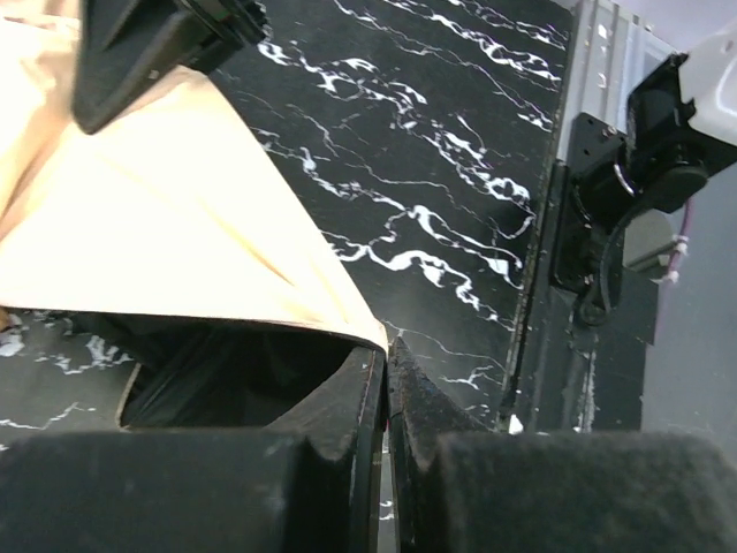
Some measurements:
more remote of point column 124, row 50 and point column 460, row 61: point column 460, row 61
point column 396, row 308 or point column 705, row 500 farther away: point column 396, row 308
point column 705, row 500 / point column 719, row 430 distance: 0.506 m
